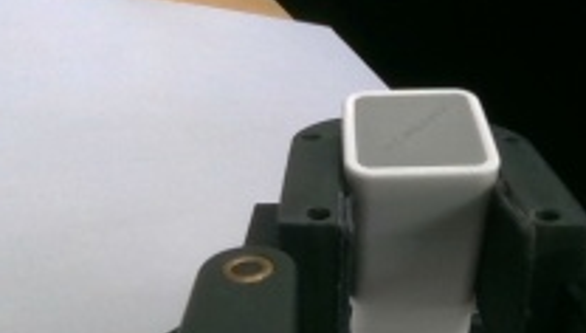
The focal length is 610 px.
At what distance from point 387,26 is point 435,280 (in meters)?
1.374

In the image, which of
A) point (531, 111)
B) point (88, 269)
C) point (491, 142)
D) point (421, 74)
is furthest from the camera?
point (421, 74)

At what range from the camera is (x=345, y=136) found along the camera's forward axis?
0.093m

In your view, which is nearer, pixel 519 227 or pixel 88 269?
pixel 519 227

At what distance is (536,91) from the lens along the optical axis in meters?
1.167

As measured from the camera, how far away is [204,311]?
0.065 m

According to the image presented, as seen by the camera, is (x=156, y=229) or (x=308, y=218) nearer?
(x=308, y=218)

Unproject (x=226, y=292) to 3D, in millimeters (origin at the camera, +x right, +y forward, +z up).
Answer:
(-7, 68, -14)

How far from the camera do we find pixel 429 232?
91mm

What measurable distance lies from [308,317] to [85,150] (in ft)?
0.812

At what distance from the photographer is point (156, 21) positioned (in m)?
0.443

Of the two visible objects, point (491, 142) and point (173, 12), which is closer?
point (491, 142)

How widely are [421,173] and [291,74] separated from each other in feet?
1.369

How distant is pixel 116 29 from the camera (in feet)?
1.325

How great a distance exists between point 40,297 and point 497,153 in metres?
0.196

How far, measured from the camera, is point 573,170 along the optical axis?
112.7 centimetres

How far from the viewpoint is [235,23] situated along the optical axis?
0.515m

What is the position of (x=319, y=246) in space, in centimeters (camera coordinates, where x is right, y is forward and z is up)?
(0.4, 7.8, -1.0)

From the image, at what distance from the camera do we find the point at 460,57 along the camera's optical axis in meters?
1.280

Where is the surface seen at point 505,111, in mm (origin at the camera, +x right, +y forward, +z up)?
(435, 1216, 112)

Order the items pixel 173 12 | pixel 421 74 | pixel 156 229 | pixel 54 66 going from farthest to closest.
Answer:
pixel 421 74 → pixel 173 12 → pixel 54 66 → pixel 156 229

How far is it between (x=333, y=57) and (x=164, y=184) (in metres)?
0.303
